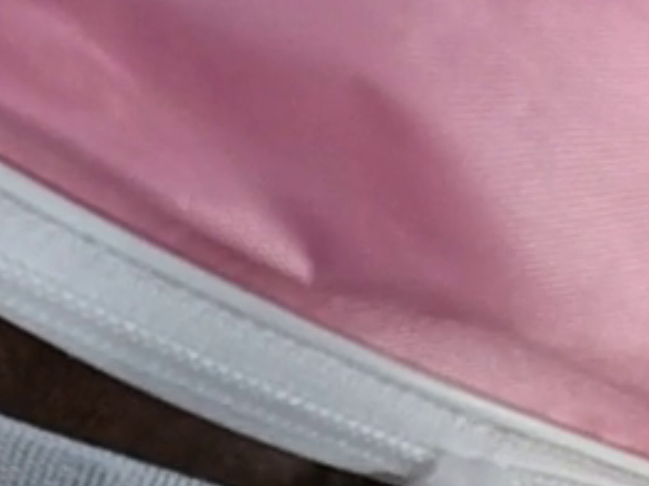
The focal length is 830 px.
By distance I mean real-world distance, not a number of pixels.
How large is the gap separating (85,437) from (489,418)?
48mm

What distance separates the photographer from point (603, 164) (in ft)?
0.343

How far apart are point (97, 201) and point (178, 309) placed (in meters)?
0.015

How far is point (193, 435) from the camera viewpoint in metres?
0.095

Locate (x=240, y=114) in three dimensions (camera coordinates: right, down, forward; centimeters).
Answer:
(-0.9, -1.4, 9.1)

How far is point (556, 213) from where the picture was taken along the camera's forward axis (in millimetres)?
101

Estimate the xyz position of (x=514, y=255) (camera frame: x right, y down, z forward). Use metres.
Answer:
(0.023, 0.002, 0.099)

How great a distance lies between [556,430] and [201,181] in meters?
0.054

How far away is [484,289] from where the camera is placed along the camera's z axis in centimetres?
9.9

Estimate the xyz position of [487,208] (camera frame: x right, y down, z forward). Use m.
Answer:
(0.019, -0.004, 0.098)

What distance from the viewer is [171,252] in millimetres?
91

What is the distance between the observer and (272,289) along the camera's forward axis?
93 mm

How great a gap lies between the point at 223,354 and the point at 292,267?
1.2 centimetres

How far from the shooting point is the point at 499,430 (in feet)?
0.324

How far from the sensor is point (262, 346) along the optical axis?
9.3 centimetres

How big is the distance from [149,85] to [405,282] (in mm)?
36

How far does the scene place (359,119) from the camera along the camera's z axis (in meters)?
0.093
